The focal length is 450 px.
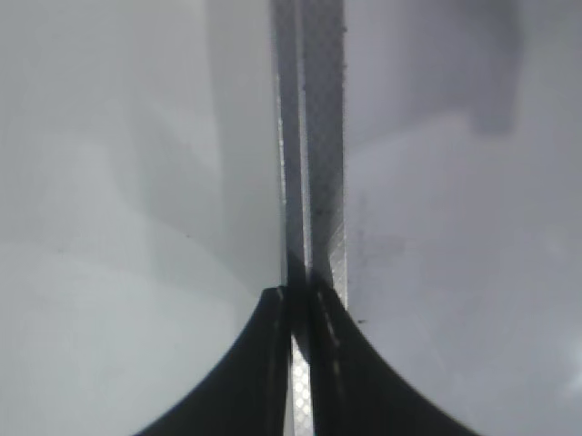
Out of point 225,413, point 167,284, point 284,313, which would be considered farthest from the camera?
point 167,284

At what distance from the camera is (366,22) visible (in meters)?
0.112

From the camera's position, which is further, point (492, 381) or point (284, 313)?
point (492, 381)

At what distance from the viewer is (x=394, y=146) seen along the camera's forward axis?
0.122m

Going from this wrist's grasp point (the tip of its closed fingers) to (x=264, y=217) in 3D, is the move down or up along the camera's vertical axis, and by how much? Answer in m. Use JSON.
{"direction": "up", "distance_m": 0.031}

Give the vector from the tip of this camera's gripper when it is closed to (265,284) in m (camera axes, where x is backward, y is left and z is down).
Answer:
(-0.010, 0.010, -0.012)

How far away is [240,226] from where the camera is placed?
0.124 m

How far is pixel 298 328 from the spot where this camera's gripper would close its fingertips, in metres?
0.006

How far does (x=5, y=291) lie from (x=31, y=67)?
6.2cm

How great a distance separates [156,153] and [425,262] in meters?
0.082

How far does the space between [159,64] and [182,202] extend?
0.118 ft

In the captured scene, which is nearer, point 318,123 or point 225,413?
point 225,413

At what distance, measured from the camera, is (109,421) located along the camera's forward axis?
0.459 ft

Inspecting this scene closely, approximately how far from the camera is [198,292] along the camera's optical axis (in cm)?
12.9

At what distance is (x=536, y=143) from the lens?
124 mm

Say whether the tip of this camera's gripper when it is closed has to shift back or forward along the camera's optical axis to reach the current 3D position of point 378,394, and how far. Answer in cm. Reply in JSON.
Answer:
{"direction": "back", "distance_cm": 4.8}

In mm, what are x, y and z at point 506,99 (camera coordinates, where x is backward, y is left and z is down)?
(-120, -57, -28)

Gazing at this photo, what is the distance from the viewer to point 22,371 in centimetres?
13.4

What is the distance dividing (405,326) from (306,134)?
0.066 metres

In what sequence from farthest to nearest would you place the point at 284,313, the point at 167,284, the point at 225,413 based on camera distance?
the point at 167,284 → the point at 284,313 → the point at 225,413

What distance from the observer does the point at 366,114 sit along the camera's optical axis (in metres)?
0.119

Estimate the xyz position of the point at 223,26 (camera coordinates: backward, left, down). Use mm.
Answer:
(-110, 17, -43)

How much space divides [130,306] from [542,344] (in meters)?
0.127

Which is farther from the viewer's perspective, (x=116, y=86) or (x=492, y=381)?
(x=492, y=381)

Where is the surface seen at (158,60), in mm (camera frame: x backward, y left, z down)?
(-112, 33, -35)

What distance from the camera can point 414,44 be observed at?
0.115 meters

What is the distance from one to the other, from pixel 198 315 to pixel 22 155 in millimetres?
64
